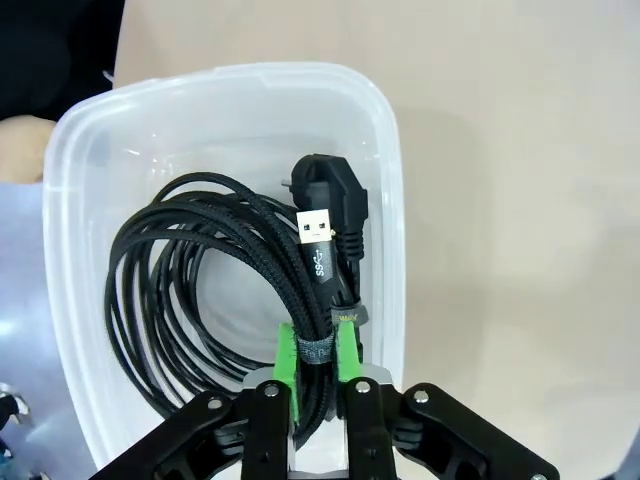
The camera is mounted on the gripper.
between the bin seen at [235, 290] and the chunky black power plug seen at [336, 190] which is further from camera The farther one is the bin.
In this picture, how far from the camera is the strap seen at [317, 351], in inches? About 5.3 inches.
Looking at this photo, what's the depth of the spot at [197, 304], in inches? 11.3 inches, roughly.
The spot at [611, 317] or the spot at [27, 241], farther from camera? Farther: the spot at [27, 241]
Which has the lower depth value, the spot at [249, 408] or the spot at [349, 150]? The spot at [249, 408] is closer.
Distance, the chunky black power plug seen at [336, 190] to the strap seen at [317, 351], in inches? Straight line: 2.9 inches.
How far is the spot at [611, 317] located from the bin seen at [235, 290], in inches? 14.0 inches or so.
